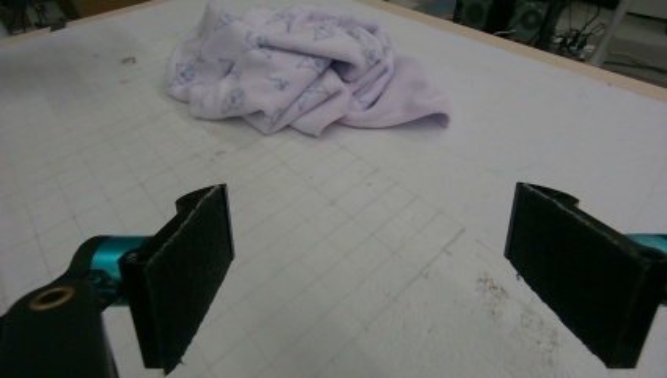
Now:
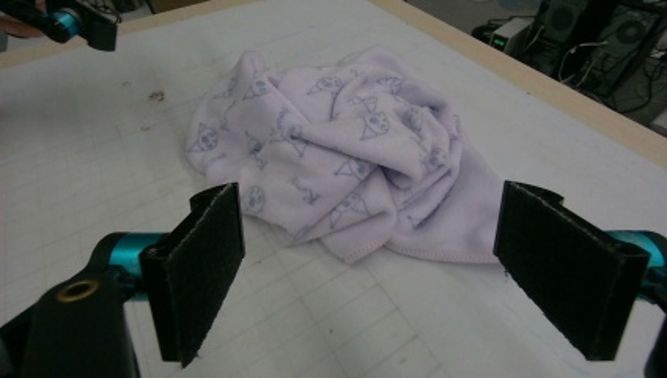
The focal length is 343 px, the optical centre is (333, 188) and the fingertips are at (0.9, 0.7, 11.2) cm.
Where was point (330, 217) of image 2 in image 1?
[298, 102]
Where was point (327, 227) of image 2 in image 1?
[297, 109]
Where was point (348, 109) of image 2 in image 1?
[301, 28]
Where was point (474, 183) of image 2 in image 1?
[405, 69]
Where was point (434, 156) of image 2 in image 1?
[372, 54]
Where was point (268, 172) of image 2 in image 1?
[243, 78]
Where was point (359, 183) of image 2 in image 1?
[317, 76]
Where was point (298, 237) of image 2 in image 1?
[274, 119]
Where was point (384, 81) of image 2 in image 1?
[327, 19]
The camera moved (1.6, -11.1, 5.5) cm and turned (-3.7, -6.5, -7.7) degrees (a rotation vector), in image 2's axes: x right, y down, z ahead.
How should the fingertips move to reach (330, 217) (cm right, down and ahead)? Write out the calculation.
Match in image 1: (298, 102)
Lens distortion: small
Corrected for the turn = (298, 102) rotated by (3.7, 6.5, 7.7) degrees = (350, 77)
Disparity in y = 77 - 217 = -140 px
Pixels from centre = 77 - 188 = -111 px
Depth = (focal length × move down - pixels from centre × move ahead) / disparity = (343 × (-11.1) - (-111) × 5.5) / (-140) = (-3807.3 - (-610.5)) / (-140) = -3196.8 / (-140) = 22.8 cm
Right of the camera = (x - centre x) × depth / focal length = (330 - 333) × 22.8 / 343 = -0.2 cm
Down from the camera = (y - centre y) × depth / focal length = (217 - 188) × 22.8 / 343 = 1.9 cm
From the fingertips = (right, down, depth) - fingertips = (-0.2, 1.9, 22.8) - (0.9, 0.7, 11.2) = (-1.1, 1.2, 11.6) cm
Between the fingers? no
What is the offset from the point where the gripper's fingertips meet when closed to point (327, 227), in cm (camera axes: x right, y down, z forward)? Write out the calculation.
Match in image 1: (297, 109)
Lens distortion: small
Corrected for the turn = (297, 109) rotated by (3.7, 6.5, 7.7) degrees = (348, 84)
Disparity in y = 84 - 227 = -143 px
Pixels from centre = 84 - 188 = -104 px
Depth = (focal length × move down - pixels from centre × move ahead) / disparity = (343 × (-11.1) - (-104) × 5.5) / (-143) = (-3807.3 - (-572)) / (-143) = -3235.3 / (-143) = 22.6 cm
Right of the camera = (x - centre x) × depth / focal length = (327 - 333) × 22.6 / 343 = -0.4 cm
Down from the camera = (y - centre y) × depth / focal length = (227 - 188) × 22.6 / 343 = 2.6 cm
From the fingertips = (right, down, depth) - fingertips = (-0.4, 2.6, 22.6) - (0.9, 0.7, 11.2) = (-1.3, 1.9, 11.4) cm
Between the fingers? no
